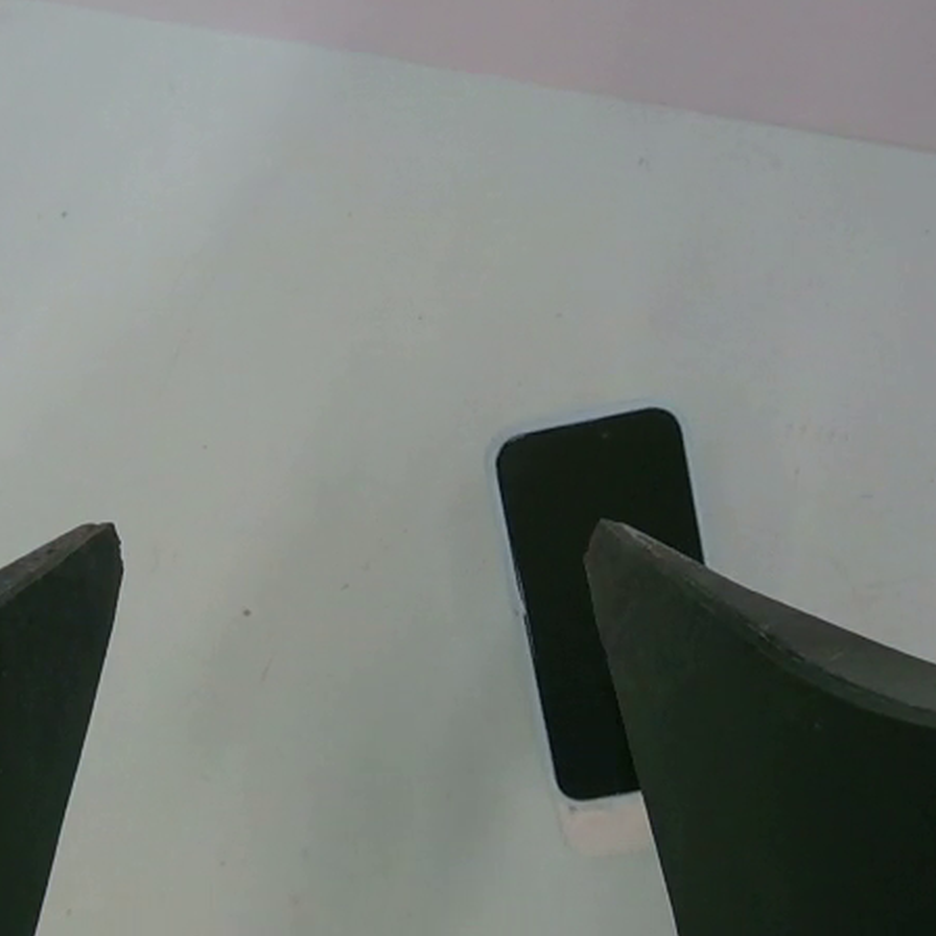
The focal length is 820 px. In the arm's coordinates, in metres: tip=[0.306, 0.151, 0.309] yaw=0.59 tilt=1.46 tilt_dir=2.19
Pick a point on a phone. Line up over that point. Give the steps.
Phone: at (569, 477)
Where the gripper would land: (462, 800)
Gap right in the image ≈ 0.055 m
Gap up in the image ≈ 0.086 m
Image right, in the arm's axes = (cos(yaw), sin(yaw)) = (cos(0.59), sin(0.59)) = (0.831, 0.556)
Image up, in the arm's axes = (-sin(yaw), cos(yaw)) = (-0.556, 0.831)
Move = gap right × image right + gap up × image up = 0.055 × (0.831, 0.556) + 0.086 × (-0.556, 0.831) = (-0.002, 0.102) m
Goal = tip + move = (0.306, 0.151) + (-0.002, 0.102) = (0.304, 0.253) m
Distance to move = √((-0.002)² + 0.102²) = 0.102 m
Lined up before the move (within 0.02 m)? 0.102 ≥ 0.02, so no
